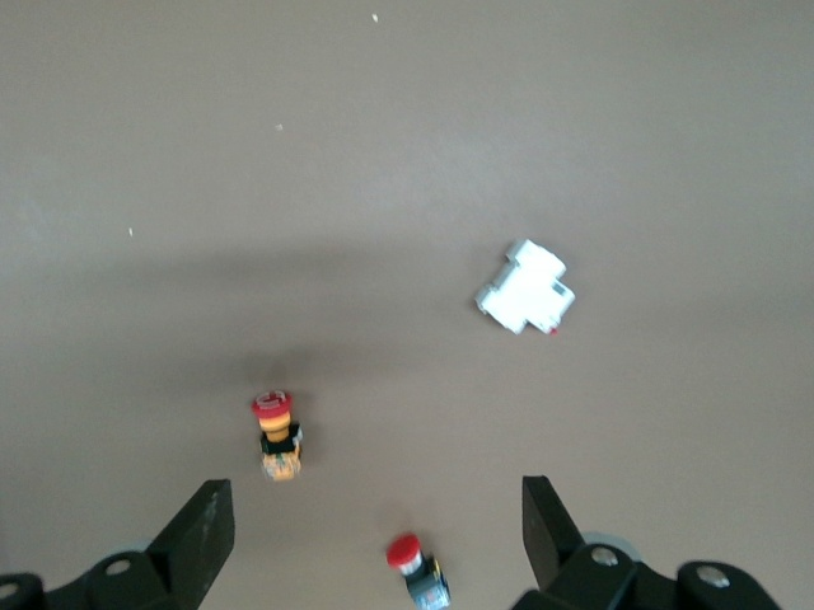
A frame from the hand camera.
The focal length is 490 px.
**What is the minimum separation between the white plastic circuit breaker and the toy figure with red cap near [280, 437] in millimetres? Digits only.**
195

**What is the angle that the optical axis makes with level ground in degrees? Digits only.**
80

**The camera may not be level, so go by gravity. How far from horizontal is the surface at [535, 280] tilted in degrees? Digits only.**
1

